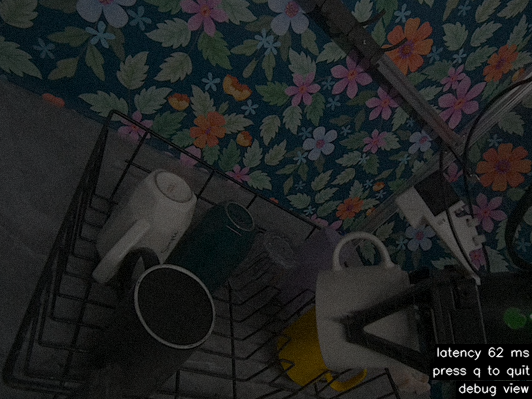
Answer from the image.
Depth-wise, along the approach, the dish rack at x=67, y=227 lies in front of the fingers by 18.2 centimetres.
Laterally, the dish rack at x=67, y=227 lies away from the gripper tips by 18.1 centimetres left.
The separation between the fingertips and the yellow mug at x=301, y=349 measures 39.3 centimetres.
